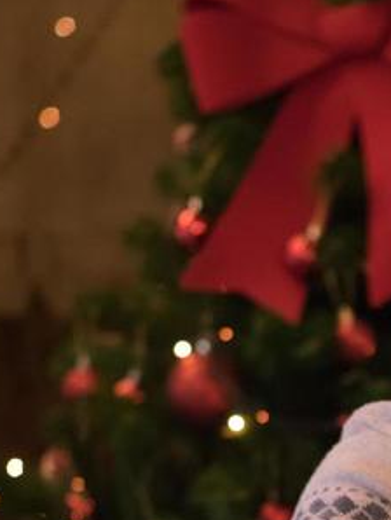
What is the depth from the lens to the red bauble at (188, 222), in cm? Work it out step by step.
Edges: (190, 196), (190, 248)
Physical size across the line of sight ≈ 6.5 cm
Apparent size = 248 - 196 = 52 px
Focal length ≈ 2460 px
Distance from the camera = focal length * physical size / apparent size = 2460 * 6.5 / 52 = 307.5 cm
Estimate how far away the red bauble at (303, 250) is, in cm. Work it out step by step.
Edges: (312, 221), (303, 279)
Physical size across the line of sight ≈ 7.1 cm
Apparent size = sqrt((312 - 303)^2 + (279 - 221)^2) = 59 px
Distance from the camera = focal length * physical size / apparent size = 2460 * 7.1 / 59 = 296.0 cm
